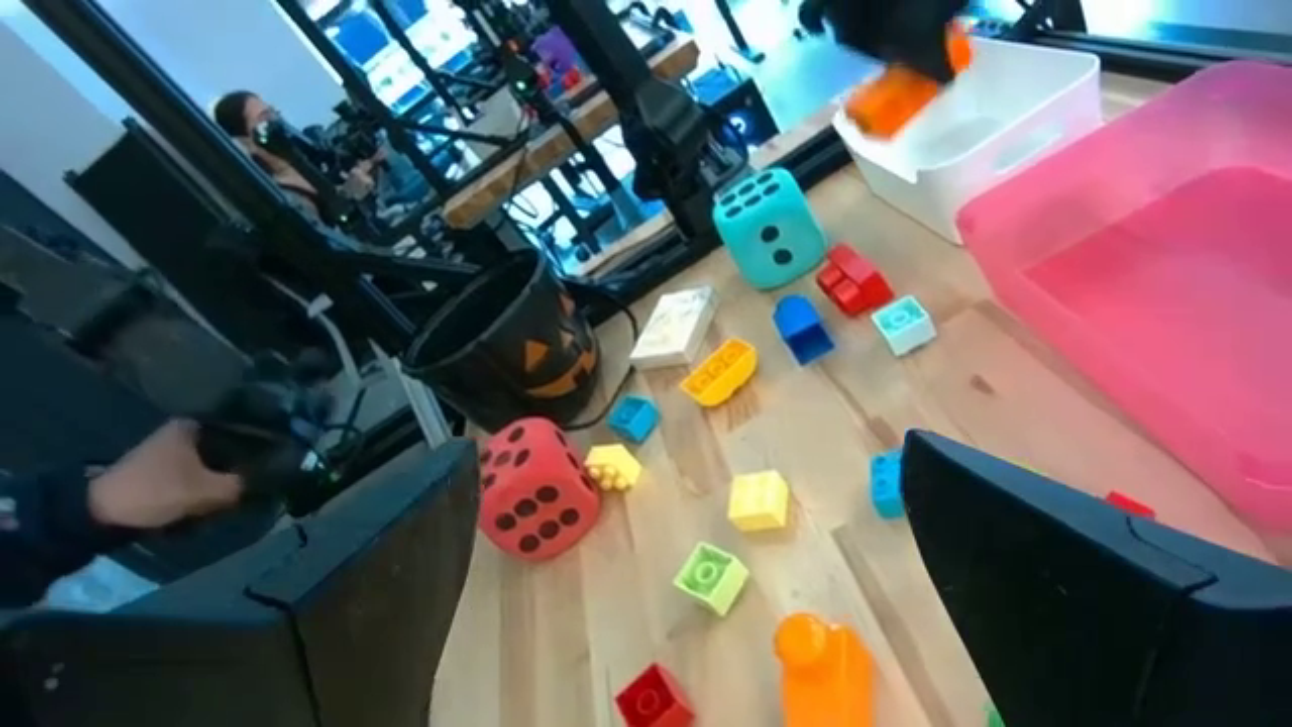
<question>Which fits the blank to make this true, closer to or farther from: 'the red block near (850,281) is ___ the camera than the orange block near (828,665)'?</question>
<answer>farther from</answer>
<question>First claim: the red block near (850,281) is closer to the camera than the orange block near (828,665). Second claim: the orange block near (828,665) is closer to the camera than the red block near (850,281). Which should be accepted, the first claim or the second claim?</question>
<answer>the second claim</answer>
